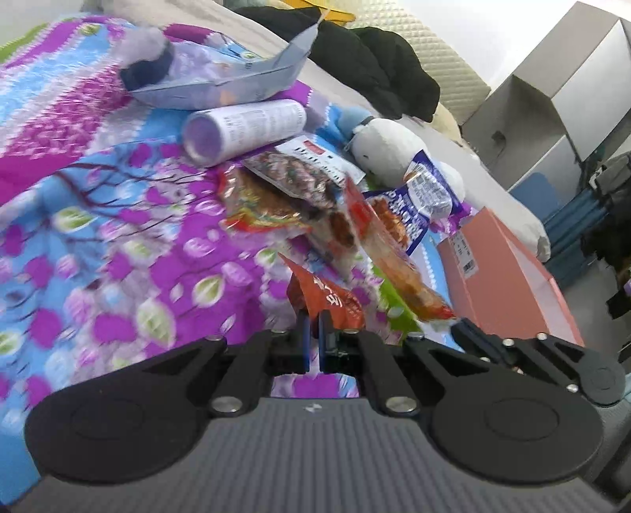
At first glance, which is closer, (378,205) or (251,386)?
(251,386)

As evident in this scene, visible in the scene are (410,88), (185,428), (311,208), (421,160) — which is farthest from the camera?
(410,88)

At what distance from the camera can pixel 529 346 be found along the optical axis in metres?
0.15

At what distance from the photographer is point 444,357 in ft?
0.28

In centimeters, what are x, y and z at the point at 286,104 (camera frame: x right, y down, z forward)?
(-4.0, -19.5, 36.9)

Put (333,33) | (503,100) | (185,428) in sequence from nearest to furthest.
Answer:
(185,428) < (333,33) < (503,100)

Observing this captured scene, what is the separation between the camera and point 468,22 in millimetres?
1371

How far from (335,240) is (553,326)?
56.4cm

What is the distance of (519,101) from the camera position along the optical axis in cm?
170.0

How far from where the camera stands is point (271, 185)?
306 mm

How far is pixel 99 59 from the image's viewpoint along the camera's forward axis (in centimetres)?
26.0

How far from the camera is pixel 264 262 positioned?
240 mm

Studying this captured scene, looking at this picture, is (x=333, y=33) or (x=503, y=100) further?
(x=503, y=100)

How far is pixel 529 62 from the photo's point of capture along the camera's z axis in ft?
4.59

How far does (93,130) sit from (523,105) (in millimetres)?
2619

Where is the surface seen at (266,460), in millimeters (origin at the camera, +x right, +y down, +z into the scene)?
(-9, 39, 43)

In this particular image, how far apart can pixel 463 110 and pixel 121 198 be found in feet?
7.40

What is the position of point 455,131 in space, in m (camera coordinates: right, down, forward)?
(0.638, -0.529, 1.166)

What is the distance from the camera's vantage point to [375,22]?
1.39 meters

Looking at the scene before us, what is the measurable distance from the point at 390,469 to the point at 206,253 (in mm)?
197

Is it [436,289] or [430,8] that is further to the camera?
[430,8]

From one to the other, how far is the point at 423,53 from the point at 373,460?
2.09 metres
